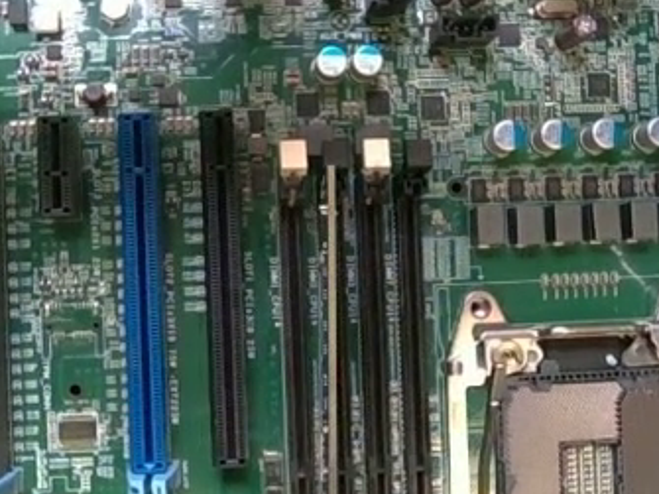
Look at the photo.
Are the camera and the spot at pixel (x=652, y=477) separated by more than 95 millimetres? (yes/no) yes
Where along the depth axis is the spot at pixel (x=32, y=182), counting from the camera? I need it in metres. 0.198 metres
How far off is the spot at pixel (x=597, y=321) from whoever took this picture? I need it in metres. 0.214 metres
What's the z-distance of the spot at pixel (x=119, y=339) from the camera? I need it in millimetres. 199 millimetres
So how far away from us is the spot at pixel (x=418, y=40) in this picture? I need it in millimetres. 212 millimetres
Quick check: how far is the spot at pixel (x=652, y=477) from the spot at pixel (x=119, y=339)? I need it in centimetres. 14.8 centimetres
